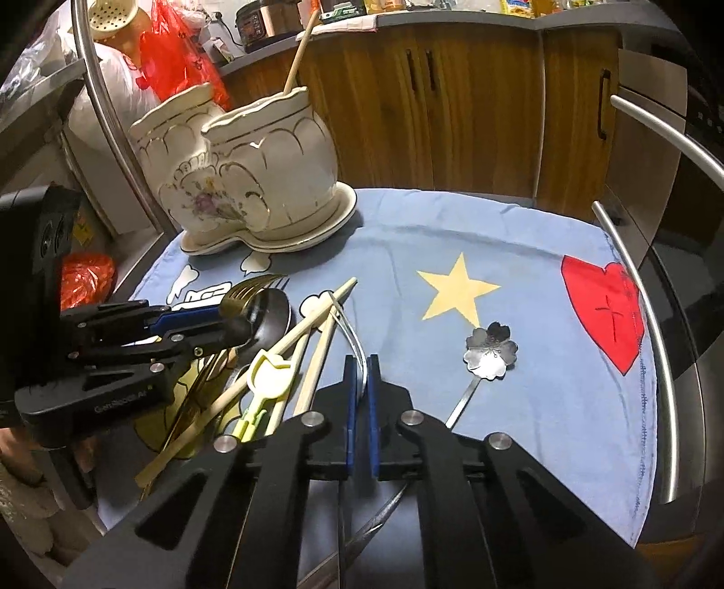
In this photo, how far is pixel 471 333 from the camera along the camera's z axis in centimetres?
14.0

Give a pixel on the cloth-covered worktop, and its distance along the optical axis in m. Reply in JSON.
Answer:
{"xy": [520, 254], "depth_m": 0.163}

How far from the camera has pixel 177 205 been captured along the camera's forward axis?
0.597 feet

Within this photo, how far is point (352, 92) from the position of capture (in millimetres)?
775

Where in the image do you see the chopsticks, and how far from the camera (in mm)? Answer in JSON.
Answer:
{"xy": [311, 324], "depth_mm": 163}

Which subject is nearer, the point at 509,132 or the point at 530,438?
the point at 530,438

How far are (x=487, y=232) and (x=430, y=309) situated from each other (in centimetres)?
7.8

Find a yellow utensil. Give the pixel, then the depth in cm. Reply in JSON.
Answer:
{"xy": [271, 376], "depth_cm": 13.8}

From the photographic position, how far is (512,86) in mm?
589

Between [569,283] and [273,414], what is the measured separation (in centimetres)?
18.9

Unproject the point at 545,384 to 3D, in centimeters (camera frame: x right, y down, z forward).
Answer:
(9.1, 4.2, 10.9)

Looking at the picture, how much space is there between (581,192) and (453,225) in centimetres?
56.8

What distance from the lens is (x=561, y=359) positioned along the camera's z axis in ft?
0.37

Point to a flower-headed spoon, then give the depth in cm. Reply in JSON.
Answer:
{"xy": [491, 350], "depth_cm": 12.7}

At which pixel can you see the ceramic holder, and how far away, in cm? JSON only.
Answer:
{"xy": [254, 168], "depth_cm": 14.7}

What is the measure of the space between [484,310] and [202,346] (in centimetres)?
15.6

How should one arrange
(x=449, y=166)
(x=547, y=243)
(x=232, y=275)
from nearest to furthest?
1. (x=547, y=243)
2. (x=232, y=275)
3. (x=449, y=166)

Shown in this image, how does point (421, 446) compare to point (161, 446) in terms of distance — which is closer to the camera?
point (421, 446)

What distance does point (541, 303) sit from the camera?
0.14 metres

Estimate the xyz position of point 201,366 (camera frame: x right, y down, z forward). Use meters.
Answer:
(-0.105, 0.046, 0.161)

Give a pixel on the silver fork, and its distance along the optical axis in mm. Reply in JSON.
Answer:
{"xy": [350, 328], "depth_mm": 157}

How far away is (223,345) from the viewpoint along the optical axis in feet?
0.46

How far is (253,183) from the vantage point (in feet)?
0.50
